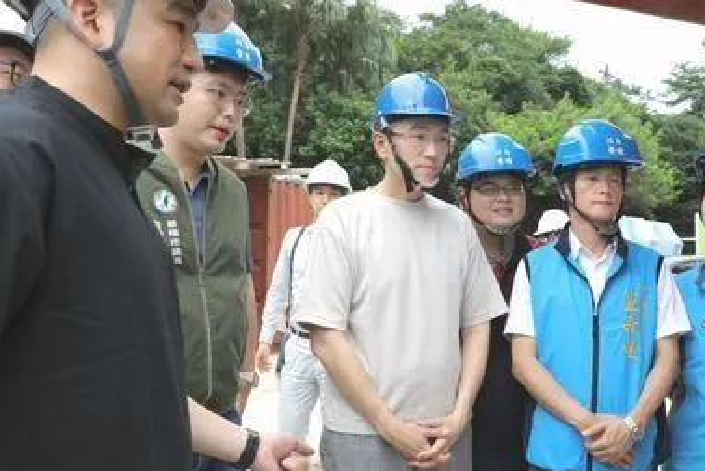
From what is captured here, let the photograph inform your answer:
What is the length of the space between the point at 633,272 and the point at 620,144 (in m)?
0.54

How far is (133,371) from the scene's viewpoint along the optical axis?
1.33 meters

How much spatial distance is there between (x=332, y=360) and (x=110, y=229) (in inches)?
62.7

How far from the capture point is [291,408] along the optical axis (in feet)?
16.4

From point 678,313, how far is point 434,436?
105 centimetres

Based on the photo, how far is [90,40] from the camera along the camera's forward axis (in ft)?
4.70

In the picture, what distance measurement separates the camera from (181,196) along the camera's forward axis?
9.35 feet

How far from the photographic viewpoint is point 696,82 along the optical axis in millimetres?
63410

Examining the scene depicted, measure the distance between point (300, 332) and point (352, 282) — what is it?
1.05ft

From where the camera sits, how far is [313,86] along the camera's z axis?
31213 mm

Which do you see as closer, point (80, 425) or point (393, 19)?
point (80, 425)

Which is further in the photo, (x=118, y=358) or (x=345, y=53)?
(x=345, y=53)

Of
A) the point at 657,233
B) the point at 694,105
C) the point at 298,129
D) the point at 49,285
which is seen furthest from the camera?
the point at 694,105

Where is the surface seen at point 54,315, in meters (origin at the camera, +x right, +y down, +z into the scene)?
(-0.43, 0.12, 1.24)

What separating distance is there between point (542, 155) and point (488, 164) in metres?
31.2

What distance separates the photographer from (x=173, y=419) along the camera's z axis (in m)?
1.46

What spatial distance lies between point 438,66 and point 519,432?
123 feet

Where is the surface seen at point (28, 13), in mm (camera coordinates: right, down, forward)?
(-608, -417, 1596)

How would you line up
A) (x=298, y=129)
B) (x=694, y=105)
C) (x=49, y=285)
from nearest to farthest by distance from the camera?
1. (x=49, y=285)
2. (x=298, y=129)
3. (x=694, y=105)

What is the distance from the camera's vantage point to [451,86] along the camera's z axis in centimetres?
3626

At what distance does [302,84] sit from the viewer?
1218 inches

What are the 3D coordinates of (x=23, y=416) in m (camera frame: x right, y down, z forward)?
(-0.47, 0.26, 1.23)
